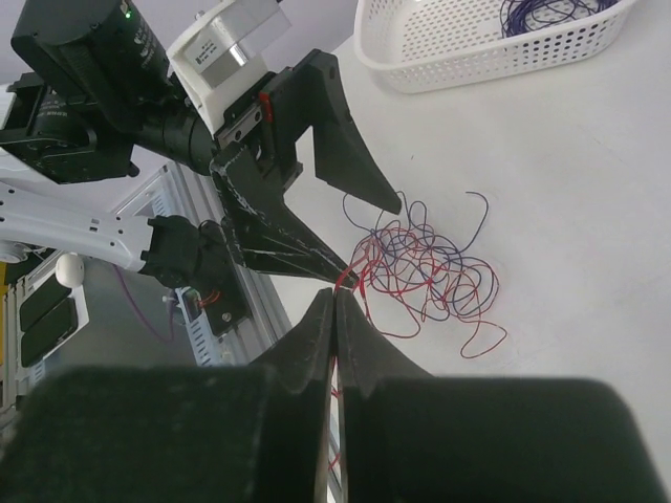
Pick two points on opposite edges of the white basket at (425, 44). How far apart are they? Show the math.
True span ≈ 31.7 cm
Edge pixels: (354, 46), (606, 46)
Span in pixels = 606 - 354 = 252 px
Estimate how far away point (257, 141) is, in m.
0.266
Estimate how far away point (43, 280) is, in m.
0.876
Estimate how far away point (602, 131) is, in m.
0.476
